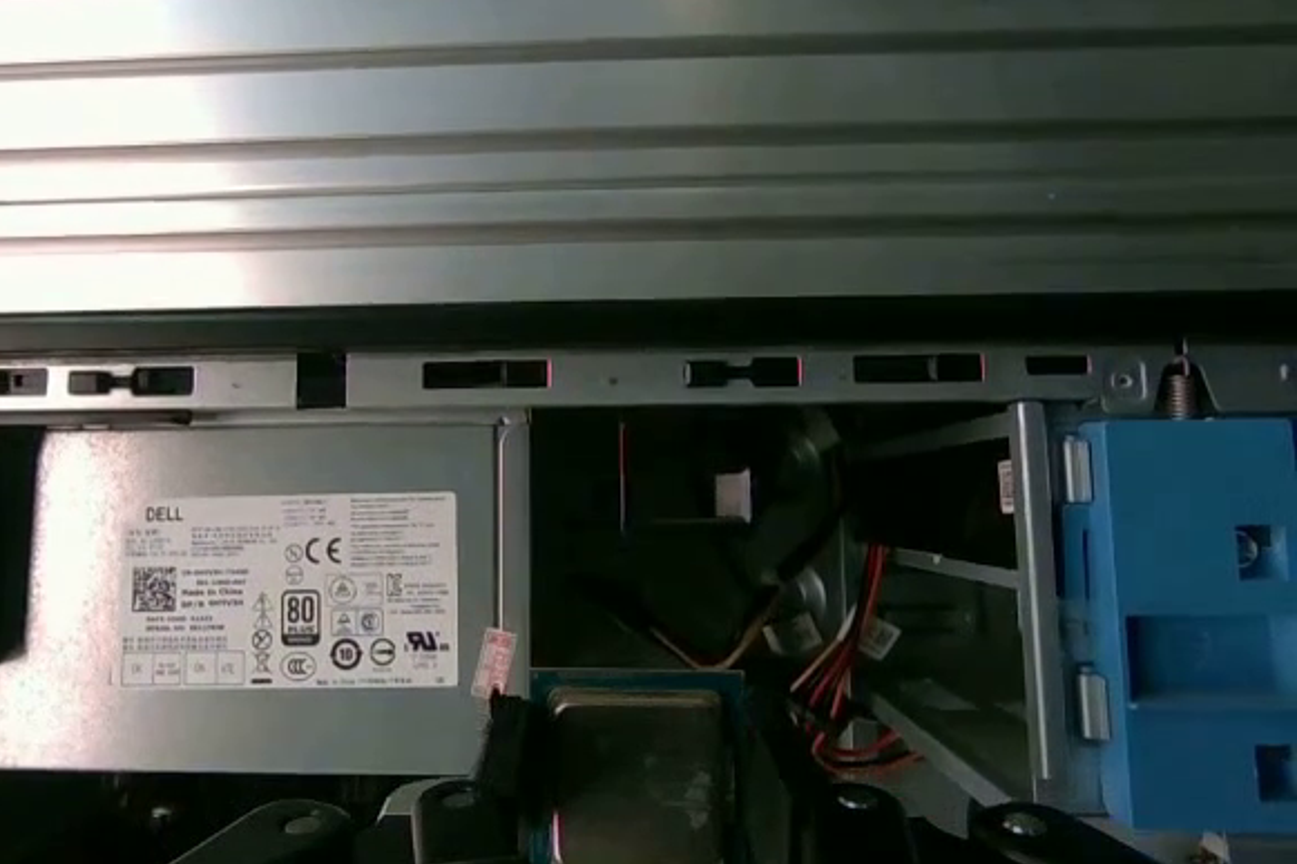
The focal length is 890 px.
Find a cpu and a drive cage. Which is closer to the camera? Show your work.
Cpu: pixel (632, 771), depth ≈ 15.1 cm
Drive cage: pixel (1186, 612), depth ≈ 17.5 cm
Compare the depths: 15.1 < 17.5
Closer to the camera: cpu
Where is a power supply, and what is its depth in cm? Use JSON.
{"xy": [228, 590], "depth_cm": 19.7}
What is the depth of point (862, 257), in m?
0.359
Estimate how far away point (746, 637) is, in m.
0.277
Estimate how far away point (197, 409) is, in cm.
19.3
